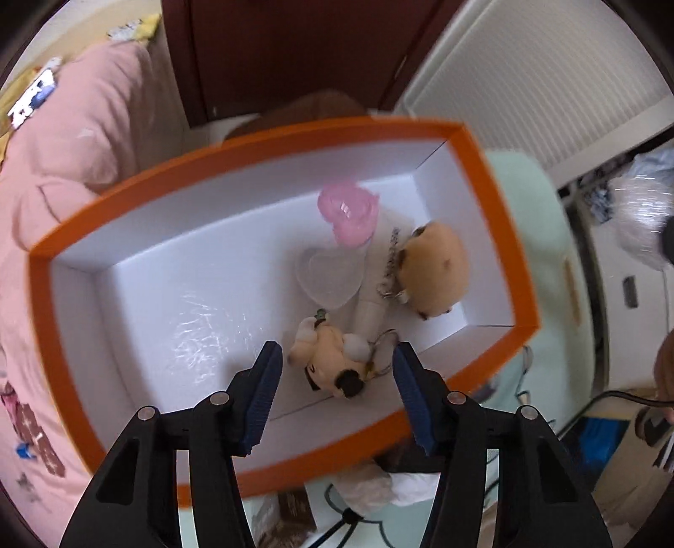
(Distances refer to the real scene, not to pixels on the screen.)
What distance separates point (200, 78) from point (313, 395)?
0.875 meters

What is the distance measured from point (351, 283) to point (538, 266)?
0.211m

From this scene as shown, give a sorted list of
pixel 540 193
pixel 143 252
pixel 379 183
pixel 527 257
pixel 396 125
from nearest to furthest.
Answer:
pixel 396 125, pixel 143 252, pixel 379 183, pixel 527 257, pixel 540 193

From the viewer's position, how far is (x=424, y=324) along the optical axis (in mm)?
163

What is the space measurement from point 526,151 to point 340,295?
66.7 cm

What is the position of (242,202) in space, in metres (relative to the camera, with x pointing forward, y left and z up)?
(0.130, 0.050, 0.044)

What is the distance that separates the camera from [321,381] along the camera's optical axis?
0.404 feet

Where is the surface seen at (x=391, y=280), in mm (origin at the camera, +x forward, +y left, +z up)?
(147, -32, 2)

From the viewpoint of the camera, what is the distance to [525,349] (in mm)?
190

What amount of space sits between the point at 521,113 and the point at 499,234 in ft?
2.089

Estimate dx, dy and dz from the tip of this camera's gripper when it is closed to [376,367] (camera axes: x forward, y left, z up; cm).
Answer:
(1.0, -2.4, -1.3)

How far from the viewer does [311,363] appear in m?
0.126

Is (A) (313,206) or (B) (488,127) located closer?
(A) (313,206)

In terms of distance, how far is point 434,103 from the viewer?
70.0 centimetres

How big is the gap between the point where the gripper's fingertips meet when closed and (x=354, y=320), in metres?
0.024

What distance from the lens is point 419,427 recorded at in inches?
2.90

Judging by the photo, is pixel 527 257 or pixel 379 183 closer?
pixel 379 183

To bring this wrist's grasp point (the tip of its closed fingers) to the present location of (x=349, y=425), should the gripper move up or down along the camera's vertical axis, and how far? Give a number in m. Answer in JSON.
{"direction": "down", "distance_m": 0.030}

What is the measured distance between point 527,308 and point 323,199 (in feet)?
0.445

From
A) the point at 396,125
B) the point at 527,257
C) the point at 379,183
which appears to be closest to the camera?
the point at 396,125

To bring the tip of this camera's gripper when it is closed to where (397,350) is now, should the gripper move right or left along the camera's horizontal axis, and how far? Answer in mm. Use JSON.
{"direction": "right", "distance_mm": 26}

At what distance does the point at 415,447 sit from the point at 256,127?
705mm

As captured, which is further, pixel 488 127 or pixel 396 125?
pixel 488 127

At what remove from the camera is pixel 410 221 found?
16.9 cm

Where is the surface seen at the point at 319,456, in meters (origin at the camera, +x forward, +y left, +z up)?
(0.089, 0.007, -0.070)

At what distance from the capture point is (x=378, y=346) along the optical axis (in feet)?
0.470

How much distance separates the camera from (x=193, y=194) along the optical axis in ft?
0.336
